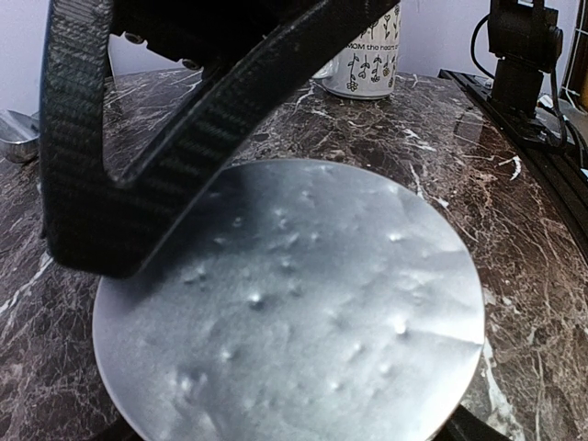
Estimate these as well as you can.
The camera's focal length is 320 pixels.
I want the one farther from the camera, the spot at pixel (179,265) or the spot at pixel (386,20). spot at pixel (386,20)
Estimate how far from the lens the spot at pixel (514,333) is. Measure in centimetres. 11.2
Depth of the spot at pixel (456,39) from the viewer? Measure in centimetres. 45.7
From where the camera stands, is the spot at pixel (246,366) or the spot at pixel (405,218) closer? spot at pixel (246,366)
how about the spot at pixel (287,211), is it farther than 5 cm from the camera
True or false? true
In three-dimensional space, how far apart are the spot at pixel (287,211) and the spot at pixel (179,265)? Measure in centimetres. 2.7
